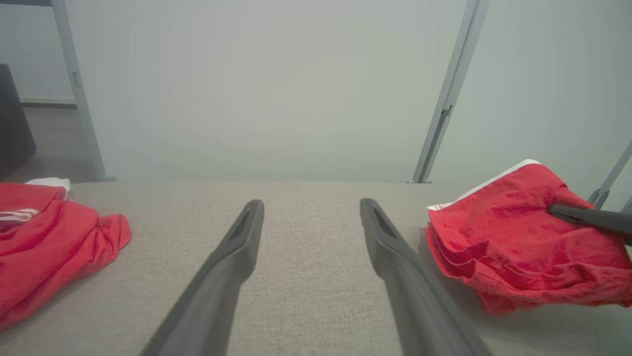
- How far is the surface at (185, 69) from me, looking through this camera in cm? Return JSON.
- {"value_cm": 57}
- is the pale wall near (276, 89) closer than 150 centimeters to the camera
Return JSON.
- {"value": true}
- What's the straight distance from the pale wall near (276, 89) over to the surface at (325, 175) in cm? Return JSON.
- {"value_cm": 29}
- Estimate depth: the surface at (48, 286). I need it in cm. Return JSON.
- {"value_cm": 18}
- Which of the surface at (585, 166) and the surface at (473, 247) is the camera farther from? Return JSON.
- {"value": "surface at (585, 166)"}
